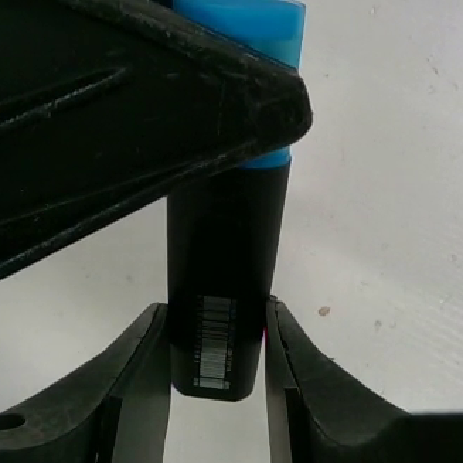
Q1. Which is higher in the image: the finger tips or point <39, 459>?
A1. The finger tips.

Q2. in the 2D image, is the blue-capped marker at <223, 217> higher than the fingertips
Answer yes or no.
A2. Yes.

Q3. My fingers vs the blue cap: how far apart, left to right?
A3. Right by 1.0 centimetres.

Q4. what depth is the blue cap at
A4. Approximately 10.4 centimetres.

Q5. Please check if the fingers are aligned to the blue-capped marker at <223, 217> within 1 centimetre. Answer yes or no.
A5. No.

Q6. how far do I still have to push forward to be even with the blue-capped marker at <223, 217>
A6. Approximately 0.8 centimetres.

